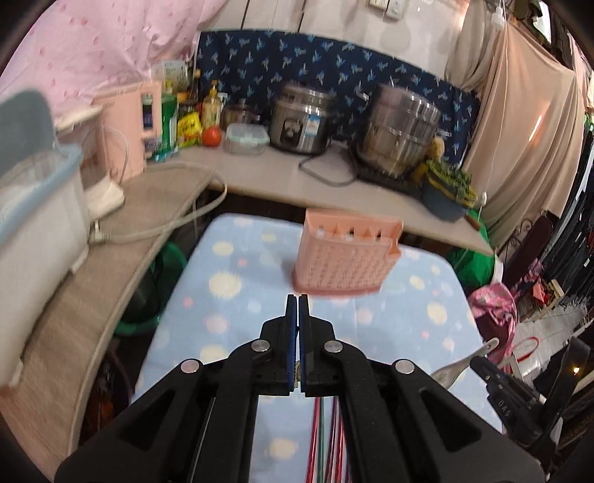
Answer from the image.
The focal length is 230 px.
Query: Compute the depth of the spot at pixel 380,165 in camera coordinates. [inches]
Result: Maybe 30.1 inches.
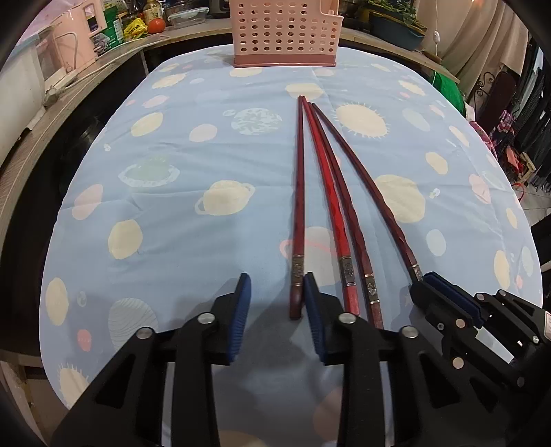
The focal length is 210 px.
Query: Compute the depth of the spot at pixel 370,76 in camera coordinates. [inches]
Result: Maybe 11.3 inches.
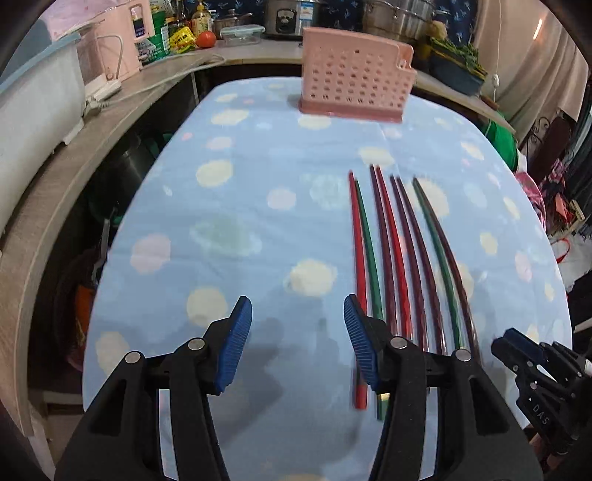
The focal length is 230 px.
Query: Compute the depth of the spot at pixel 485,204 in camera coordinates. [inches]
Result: Maybe 9.7 inches.
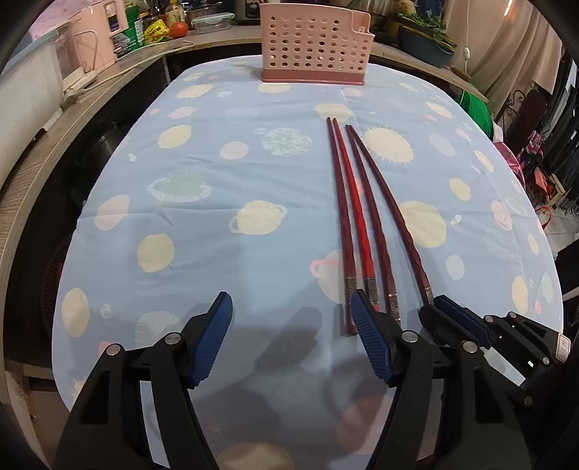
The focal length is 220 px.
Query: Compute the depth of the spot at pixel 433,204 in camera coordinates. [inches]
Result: Maybe 7.5 inches.
